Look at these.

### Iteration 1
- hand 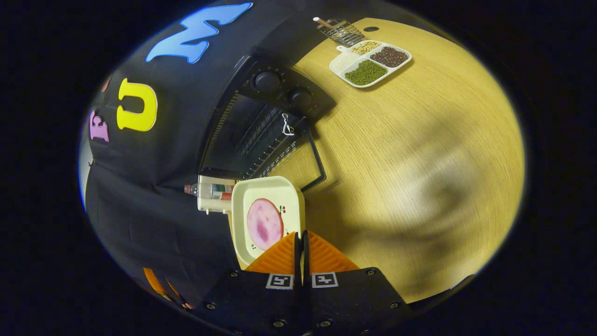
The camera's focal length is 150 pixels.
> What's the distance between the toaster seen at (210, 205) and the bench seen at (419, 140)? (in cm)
about 65.1cm

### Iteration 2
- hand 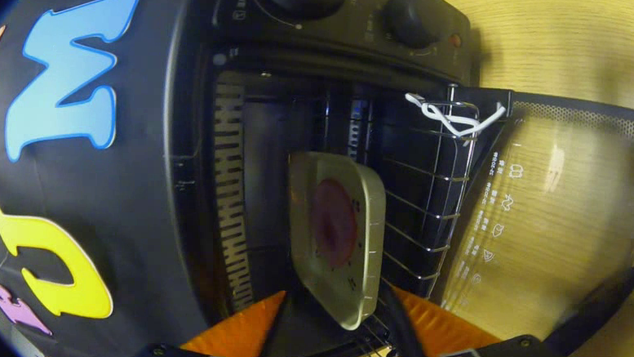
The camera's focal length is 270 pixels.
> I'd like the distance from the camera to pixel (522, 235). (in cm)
about 13.2cm
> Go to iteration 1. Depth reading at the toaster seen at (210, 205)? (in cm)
about 50.1cm
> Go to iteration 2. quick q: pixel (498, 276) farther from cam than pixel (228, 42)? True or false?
true

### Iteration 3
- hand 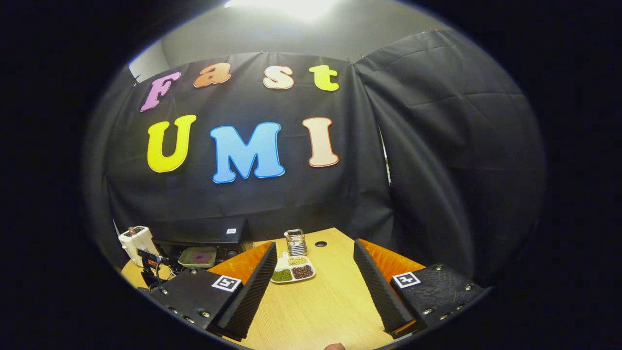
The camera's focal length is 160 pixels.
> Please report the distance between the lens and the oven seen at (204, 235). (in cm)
about 34.8cm
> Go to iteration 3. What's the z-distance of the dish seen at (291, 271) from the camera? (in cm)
about 41.0cm
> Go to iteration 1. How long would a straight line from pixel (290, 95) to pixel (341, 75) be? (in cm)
about 12.7cm
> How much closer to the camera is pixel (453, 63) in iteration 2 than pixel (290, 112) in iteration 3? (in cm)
53.4cm
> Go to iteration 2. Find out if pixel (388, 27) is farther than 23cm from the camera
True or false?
false
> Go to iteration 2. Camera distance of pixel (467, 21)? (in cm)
about 13.1cm
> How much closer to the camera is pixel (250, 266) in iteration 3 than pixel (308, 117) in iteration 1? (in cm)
18.3cm
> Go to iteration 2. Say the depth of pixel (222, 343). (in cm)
about 8.1cm
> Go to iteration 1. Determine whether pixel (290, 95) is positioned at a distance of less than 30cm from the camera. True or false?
true
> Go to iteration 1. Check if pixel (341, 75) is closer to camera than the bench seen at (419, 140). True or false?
false
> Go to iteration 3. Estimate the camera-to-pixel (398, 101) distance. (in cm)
about 65.6cm
